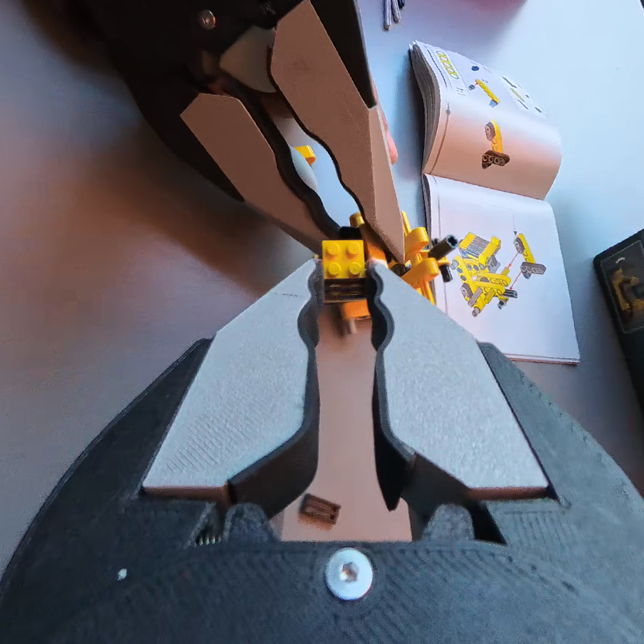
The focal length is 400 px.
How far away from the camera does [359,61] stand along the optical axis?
0.435ft

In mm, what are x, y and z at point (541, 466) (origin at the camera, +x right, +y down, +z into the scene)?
(38, 25, 66)

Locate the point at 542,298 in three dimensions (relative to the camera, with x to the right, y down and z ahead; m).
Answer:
(0.142, -0.015, 0.246)

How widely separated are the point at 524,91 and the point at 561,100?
6.9 cm

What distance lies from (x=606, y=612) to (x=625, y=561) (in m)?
0.012

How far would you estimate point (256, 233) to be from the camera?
0.206 m

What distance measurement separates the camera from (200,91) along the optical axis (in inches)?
6.04

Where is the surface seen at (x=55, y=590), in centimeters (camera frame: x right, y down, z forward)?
(-3.4, 3.5, 5.6)

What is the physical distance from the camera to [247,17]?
134 millimetres

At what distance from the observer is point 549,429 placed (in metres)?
0.073

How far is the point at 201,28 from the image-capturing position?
13.8 centimetres

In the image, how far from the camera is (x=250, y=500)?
6.8cm

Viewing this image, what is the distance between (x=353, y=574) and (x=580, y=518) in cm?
3.6

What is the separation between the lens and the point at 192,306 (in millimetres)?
186

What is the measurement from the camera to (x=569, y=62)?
1.127 ft

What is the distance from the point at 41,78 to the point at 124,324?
13.4 cm
